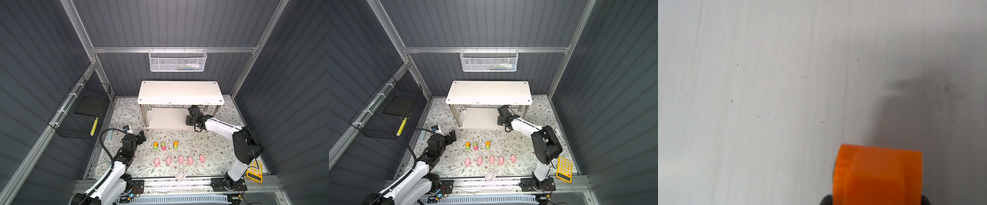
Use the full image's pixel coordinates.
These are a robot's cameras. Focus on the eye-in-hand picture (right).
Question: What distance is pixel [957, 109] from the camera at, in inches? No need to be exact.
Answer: I'd estimate 4 inches.

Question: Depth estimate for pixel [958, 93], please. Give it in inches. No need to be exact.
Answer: Approximately 4 inches.

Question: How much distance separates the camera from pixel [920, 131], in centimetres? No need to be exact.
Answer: I'd say 11 centimetres.

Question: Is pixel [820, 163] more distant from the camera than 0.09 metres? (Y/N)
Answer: Y

